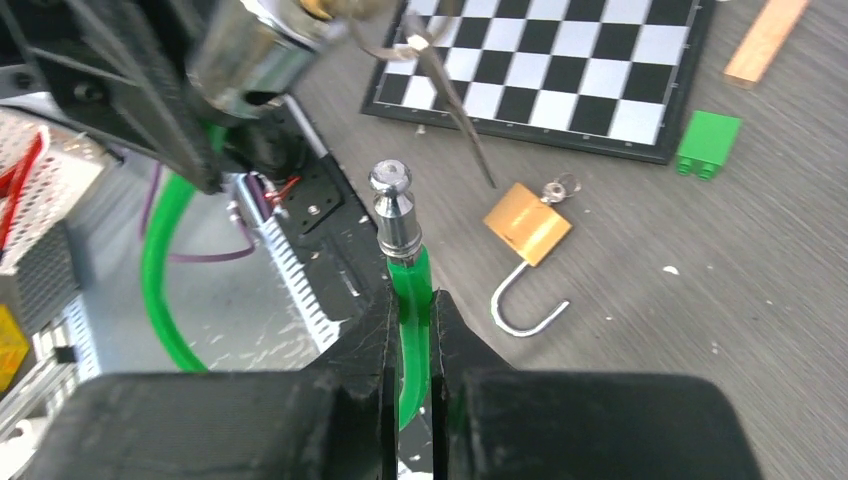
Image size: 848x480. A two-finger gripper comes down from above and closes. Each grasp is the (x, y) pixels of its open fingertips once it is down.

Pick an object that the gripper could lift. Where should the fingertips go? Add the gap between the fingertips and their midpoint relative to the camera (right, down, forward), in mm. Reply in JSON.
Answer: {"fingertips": [[501, 253], [554, 197]], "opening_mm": 70, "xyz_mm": [93, -14, 399]}

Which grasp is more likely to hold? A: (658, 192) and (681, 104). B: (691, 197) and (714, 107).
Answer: B

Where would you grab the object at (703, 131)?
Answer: [[667, 143], [739, 161]]

